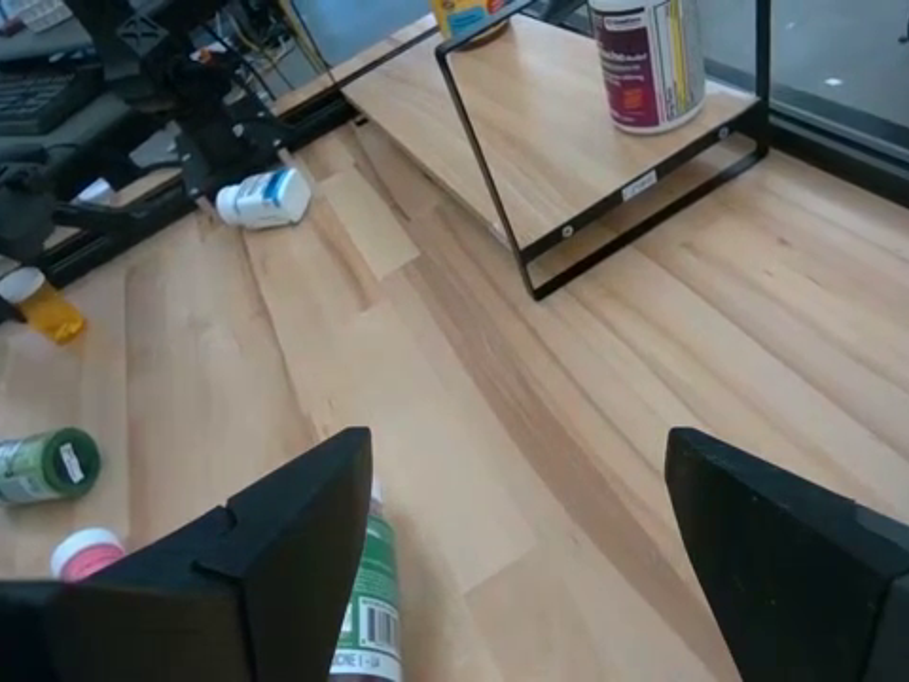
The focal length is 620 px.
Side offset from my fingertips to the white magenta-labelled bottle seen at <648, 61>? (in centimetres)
10.0 centimeters to the right.

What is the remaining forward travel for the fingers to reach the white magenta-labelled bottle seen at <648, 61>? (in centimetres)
Around 31.9 centimeters.

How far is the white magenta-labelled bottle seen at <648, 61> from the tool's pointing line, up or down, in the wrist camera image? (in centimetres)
8.7 centimeters up.

